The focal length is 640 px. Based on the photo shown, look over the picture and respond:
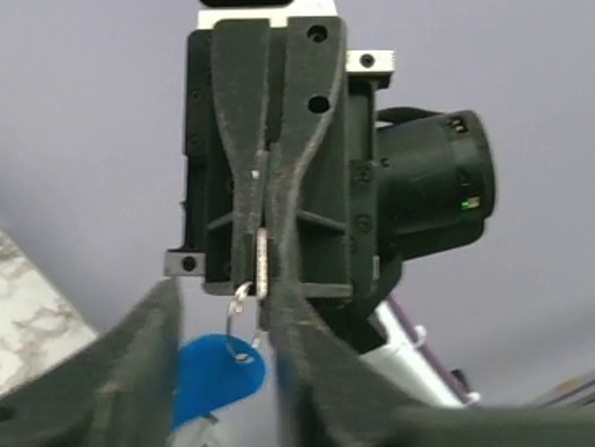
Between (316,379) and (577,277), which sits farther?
(577,277)

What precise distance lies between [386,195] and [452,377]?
234mm

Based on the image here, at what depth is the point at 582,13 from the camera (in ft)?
2.097

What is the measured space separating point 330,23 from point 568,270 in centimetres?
59.4

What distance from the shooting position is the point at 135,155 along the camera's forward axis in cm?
81.1

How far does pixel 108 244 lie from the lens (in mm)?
869

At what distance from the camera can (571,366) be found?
77.6 centimetres

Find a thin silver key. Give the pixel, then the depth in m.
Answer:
(260, 257), 0.157 m

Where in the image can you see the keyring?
(213,377)

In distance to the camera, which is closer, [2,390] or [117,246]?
[2,390]

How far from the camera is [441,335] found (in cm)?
80.0

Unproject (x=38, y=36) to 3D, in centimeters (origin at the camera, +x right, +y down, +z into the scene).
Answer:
(-33.0, -23.8, 78.4)

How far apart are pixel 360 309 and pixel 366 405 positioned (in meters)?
0.268

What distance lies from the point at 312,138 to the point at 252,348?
0.077m

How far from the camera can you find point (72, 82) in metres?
0.795

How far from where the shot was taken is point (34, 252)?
900 millimetres

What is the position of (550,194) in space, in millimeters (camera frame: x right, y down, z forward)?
(273, -32, 708)

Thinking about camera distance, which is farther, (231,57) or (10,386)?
(10,386)

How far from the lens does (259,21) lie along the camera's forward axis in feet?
0.766
